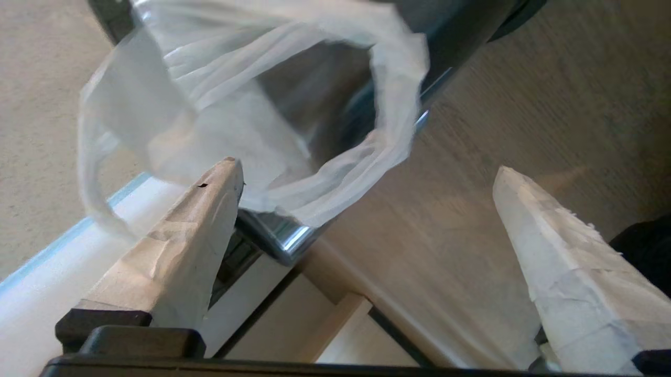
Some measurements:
closest between pixel (591, 195) and pixel (664, 156) = Pixel (664, 156)
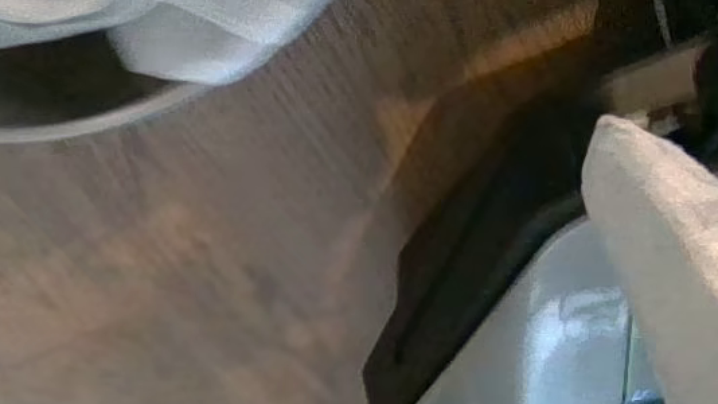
closest between pixel (443, 132) and pixel (702, 123) = Pixel (702, 123)
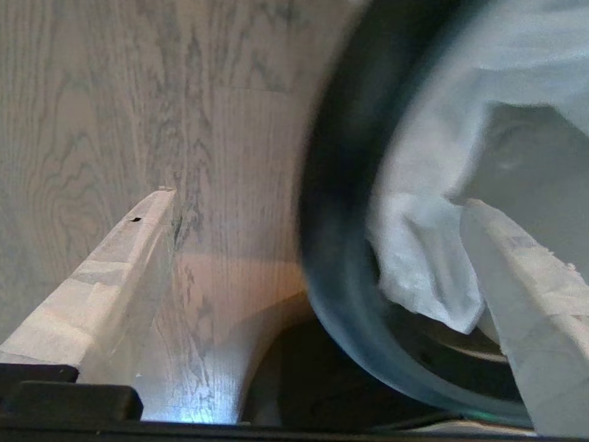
closest between pixel (226, 320) and pixel (266, 112) = Pixel (266, 112)
